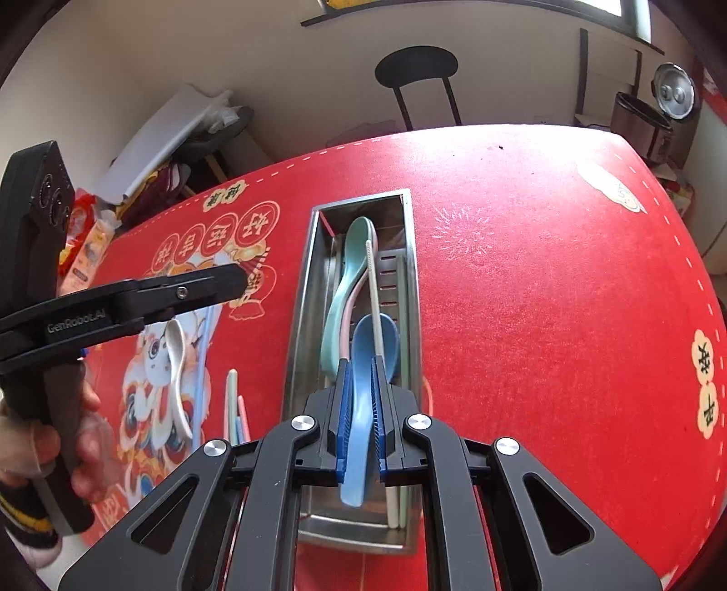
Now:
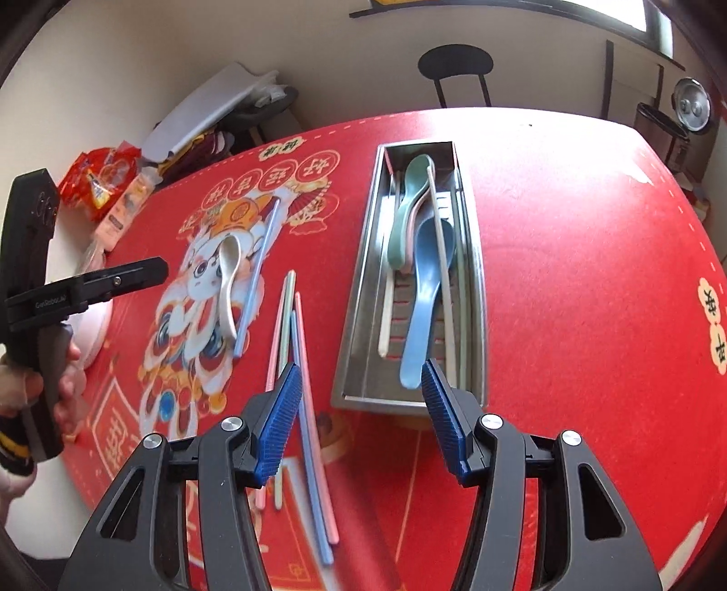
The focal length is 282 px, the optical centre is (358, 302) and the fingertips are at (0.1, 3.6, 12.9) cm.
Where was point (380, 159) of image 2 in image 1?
[314, 226]
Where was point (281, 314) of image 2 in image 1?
[227, 418]
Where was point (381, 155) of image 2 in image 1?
[315, 220]
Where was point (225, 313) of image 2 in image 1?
[177, 410]
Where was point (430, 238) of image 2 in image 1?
[369, 340]
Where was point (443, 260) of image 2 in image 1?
[382, 369]
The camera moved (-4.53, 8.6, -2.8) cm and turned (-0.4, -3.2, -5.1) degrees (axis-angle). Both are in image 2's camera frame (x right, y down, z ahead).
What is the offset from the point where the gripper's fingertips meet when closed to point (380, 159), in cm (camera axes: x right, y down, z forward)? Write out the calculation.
In image 1: (314, 226)
Lens distortion: too large to triangulate
Depth by eye: about 28.2 cm
Right of the camera: about 2.5 cm
Down from the camera: about -15.7 cm
Offset = (right, down, depth) - fingertips = (2.5, -15.7, 28.2) - (0.1, 3.6, 12.9) = (2.4, -19.3, 15.3) cm
Between the fingers? no
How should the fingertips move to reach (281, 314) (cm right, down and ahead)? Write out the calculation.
In image 1: (227, 418)
Lens distortion: too large to triangulate
Depth by eye: about 26.5 cm
Right of the camera: about -7.5 cm
Down from the camera: about 1.2 cm
Offset = (right, down, depth) - fingertips = (-7.5, 1.2, 26.5) - (0.1, 3.6, 12.9) = (-7.6, -2.4, 13.6) cm
Between the fingers? no
